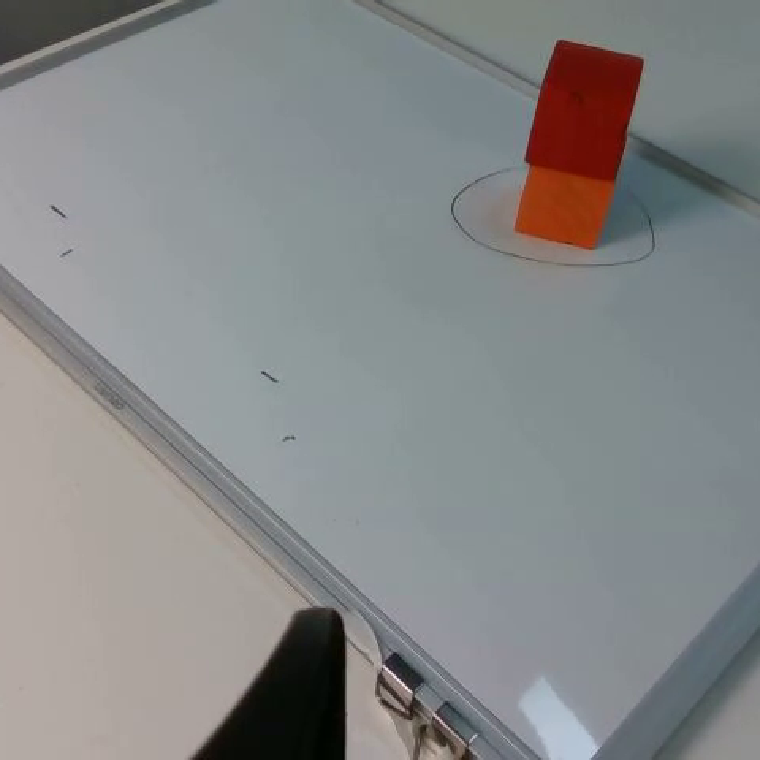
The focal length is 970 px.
Between the red cube seen at (585, 105) and the metal clip seen at (415, 716), the distance is 0.322 m.
